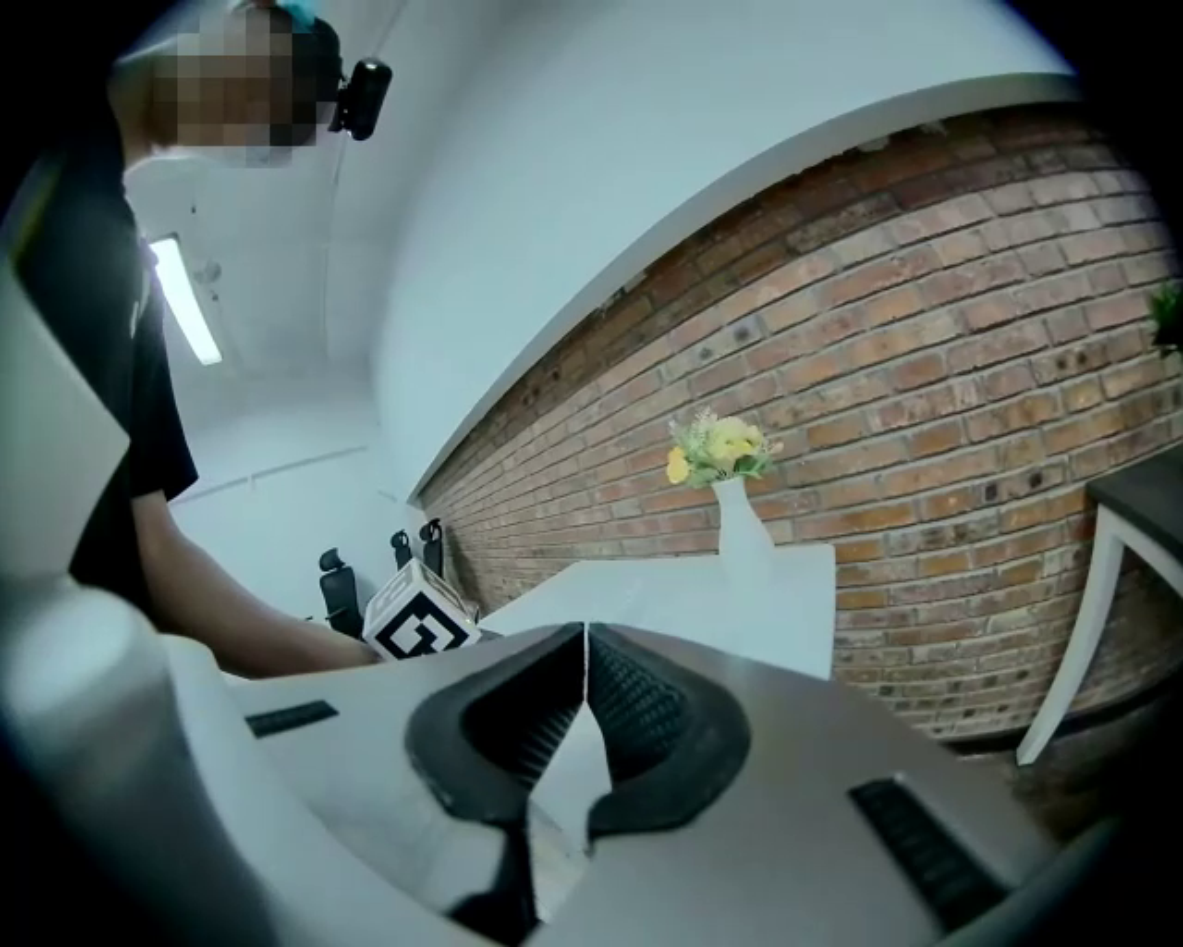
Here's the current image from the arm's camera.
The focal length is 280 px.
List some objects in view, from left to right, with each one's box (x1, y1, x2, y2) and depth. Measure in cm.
1. black office chair: [420, 518, 444, 579], 189.7 cm
2. yellow flower bouquet: [665, 409, 782, 486], 43.1 cm
3. white vase: [712, 477, 774, 584], 42.8 cm

